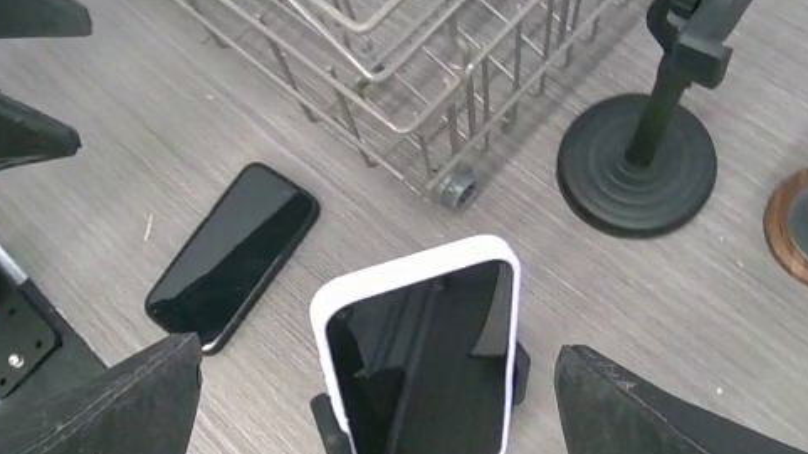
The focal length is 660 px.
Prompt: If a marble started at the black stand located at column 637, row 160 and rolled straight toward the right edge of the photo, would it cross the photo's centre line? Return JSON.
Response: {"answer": "no"}

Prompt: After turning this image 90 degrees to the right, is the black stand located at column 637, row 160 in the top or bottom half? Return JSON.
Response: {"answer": "bottom"}

